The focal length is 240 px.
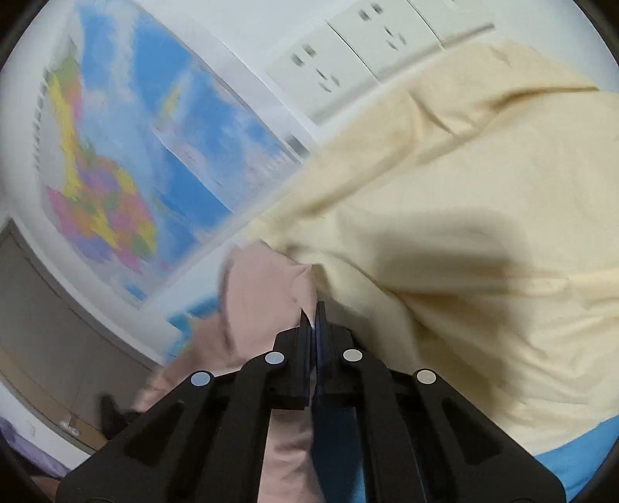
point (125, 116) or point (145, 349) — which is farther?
point (145, 349)

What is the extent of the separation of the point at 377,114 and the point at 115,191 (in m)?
0.451

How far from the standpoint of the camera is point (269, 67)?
0.177 metres

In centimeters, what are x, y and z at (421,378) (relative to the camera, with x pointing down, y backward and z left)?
(4.0, -6.2, -3.6)

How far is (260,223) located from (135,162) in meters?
0.228

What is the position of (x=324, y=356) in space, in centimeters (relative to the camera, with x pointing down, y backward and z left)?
(3.7, -8.0, -0.5)

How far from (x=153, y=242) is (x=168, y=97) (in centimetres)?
30.2

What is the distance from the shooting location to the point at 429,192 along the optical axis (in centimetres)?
14.3

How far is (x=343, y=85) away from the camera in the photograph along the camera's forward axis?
17.9 centimetres

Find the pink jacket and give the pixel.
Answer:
(267,286)

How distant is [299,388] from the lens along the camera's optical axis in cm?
6.7

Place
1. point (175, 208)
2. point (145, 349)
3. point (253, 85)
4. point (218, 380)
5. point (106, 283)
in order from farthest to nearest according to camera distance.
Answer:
point (145, 349) → point (106, 283) → point (175, 208) → point (253, 85) → point (218, 380)

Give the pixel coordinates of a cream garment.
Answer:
(444, 231)

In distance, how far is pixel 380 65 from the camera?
0.157 meters

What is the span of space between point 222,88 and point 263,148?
85 millimetres

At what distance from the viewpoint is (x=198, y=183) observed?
0.289 m

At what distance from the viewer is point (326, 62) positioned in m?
0.166

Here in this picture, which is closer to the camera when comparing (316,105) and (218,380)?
(218,380)

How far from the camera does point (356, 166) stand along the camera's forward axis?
0.718 feet

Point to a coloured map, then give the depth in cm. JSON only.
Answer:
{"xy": [115, 174], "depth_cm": 30.1}
